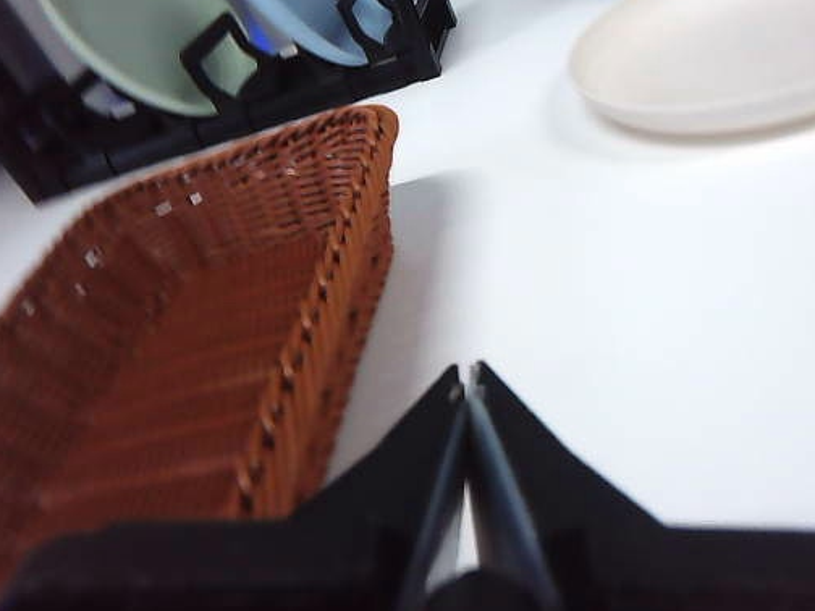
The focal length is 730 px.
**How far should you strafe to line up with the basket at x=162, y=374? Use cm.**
left: 14.9 cm

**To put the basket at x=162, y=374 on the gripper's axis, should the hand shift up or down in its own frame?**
down

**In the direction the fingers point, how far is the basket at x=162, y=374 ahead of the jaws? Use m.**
0.195 m

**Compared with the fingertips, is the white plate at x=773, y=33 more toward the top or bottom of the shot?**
top

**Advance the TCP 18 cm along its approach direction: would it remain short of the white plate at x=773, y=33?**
yes

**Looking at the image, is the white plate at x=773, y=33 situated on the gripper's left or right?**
right

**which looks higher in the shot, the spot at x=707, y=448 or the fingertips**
the fingertips

